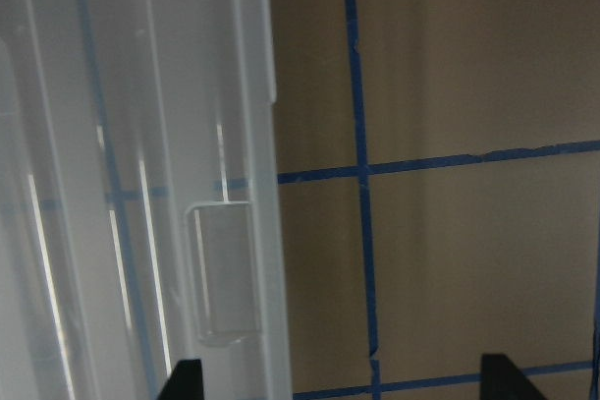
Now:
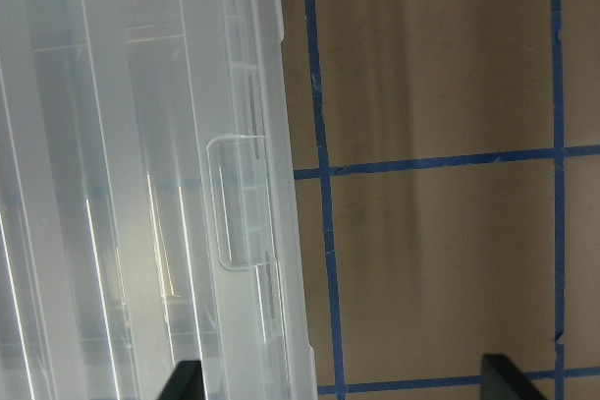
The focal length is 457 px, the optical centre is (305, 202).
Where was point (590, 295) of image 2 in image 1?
[404, 311]
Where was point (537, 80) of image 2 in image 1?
[334, 94]
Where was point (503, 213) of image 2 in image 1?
[309, 234]
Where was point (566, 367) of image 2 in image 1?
[385, 381]
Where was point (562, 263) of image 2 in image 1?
[373, 281]
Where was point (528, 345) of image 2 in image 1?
[346, 362]
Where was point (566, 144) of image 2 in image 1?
[369, 161]
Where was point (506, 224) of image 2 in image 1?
[313, 244]
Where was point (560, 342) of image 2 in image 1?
[377, 358]
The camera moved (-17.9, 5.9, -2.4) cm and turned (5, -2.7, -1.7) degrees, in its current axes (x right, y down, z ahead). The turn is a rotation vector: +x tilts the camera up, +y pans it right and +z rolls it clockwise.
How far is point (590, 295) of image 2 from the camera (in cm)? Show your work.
In image 1: (404, 311)
Lens distortion: small
With the camera's turn undone = (404, 311) rotated by (-5, 2.7, 1.7) degrees = (426, 359)
Shift in x = 426 - 590 = -164 px
Pixels from centre = 426 - 305 = 121 px
Depth = (focal length * move right - pixels from centre * move ahead) / shift = (457 * (-17.9) - 121 * (-2.4)) / (-164) = (-8180.3 - (-290.4)) / (-164) = -7889.9 / (-164) = 48.1 cm
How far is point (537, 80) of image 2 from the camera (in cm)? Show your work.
In image 1: (334, 94)
Lens distortion: small
With the camera's turn undone = (334, 94) rotated by (-5, 2.7, 1.7) degrees = (358, 136)
Shift in x = 358 - 537 = -179 px
Pixels from centre = 358 - 305 = 53 px
Depth = (focal length * move right - pixels from centre * move ahead) / shift = (457 * (-17.9) - 53 * (-2.4)) / (-179) = (-8180.3 - (-127.2)) / (-179) = -8053.1 / (-179) = 45.0 cm
